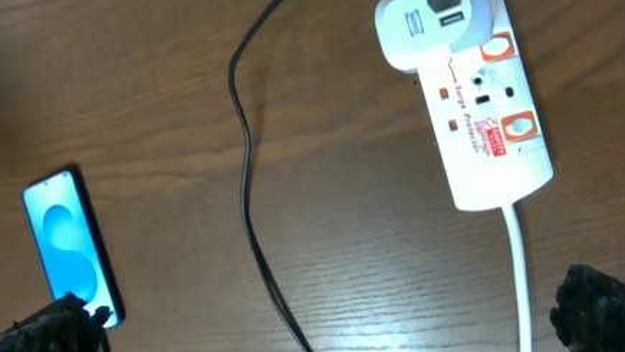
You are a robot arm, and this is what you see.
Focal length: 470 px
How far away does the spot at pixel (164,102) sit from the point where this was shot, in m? 0.414 metres
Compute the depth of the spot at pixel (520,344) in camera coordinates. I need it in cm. 33.1 centimetres
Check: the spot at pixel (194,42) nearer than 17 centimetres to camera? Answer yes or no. No
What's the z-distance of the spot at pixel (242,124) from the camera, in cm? 39.1 centimetres
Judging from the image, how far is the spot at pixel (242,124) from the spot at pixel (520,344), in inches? 10.5 inches
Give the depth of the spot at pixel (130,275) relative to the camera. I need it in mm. 444 millimetres
